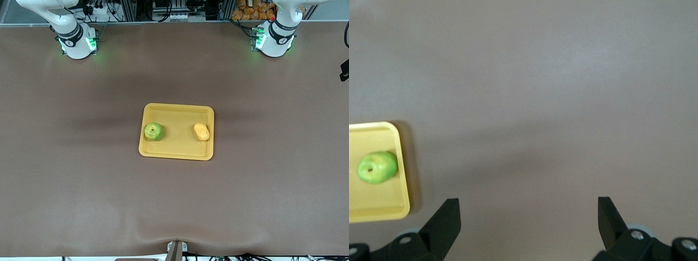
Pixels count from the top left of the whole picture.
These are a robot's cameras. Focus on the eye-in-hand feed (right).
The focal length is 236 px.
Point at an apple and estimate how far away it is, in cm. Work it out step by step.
Position in the image: (377, 167)
Edges: (377, 151), (377, 184)
Apparent size = 184 - 151 = 33 px
Real size ≈ 8.1 cm
Distance from the camera = focal length × real size / apparent size = 236 × 8.1 / 33 = 57.9 cm
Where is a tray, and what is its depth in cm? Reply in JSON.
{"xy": [373, 203], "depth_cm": 64.5}
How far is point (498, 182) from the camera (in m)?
0.637
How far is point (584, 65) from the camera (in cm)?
59.5
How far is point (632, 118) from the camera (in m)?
0.610
